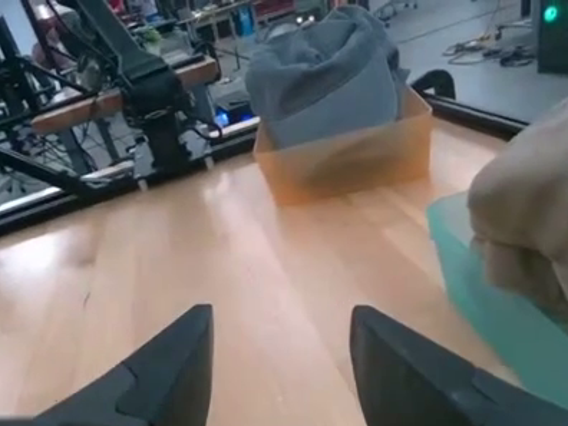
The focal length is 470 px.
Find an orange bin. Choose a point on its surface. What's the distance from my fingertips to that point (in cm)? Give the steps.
Where the fingertips would meet: at (284, 335), depth: about 10.9 cm
Orange bin: at (373, 157), depth: about 48.8 cm
Forward = object depth - fingertip depth = 48.8 - 10.9 = 37.9 cm
Right of the fingertips: about 13.1 cm
Down from the fingertips: about -12.2 cm
Straight-line distance = sqrt(forward^2 + right^2 + down^2) = sqrt(37.9^2 + 13.1^2 + (-12.2)^2) = 41.9 cm
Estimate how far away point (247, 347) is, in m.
0.327
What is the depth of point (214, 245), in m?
0.505
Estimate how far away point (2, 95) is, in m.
2.187
